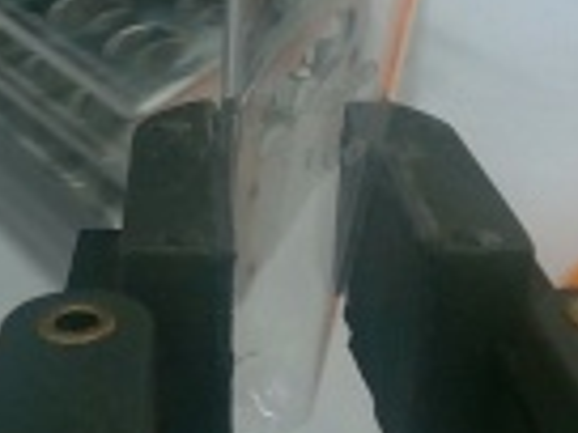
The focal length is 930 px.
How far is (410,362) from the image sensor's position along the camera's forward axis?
8.2cm

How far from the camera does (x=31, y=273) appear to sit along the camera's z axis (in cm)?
26.6

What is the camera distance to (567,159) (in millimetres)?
293

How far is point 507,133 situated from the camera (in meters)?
0.302

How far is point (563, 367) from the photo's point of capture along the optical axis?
70 millimetres

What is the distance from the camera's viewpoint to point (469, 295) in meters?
0.077

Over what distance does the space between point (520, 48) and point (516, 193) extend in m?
0.071

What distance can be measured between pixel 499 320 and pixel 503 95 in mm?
246

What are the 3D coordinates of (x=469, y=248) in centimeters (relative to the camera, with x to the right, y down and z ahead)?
(1.4, 0.2, 7.4)

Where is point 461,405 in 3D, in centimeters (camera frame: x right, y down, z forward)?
(1.5, 1.7, 8.3)

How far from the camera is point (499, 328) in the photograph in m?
0.081

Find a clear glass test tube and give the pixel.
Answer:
(342, 2)

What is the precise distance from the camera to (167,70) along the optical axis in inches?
8.39
